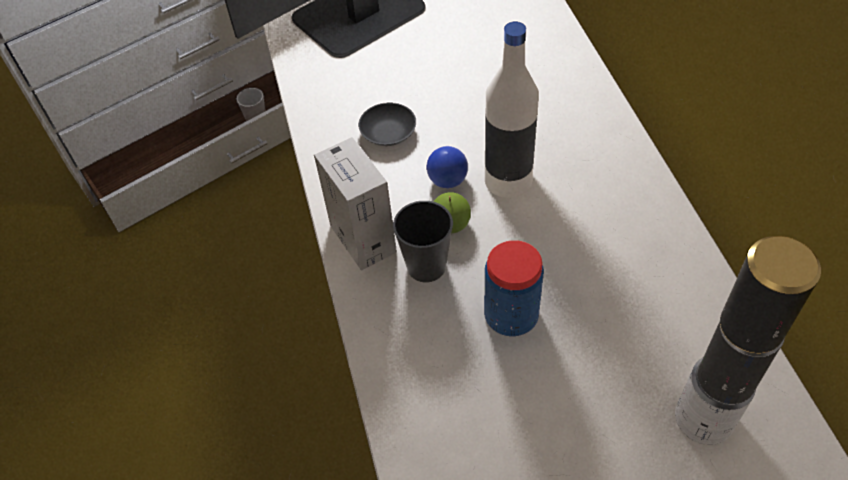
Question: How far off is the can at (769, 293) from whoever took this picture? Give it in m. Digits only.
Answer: 0.77

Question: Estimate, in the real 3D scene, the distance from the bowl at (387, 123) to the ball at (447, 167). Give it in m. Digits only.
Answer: 0.19

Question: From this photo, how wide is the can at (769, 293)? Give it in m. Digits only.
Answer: 0.06

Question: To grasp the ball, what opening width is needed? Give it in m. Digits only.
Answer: 0.06

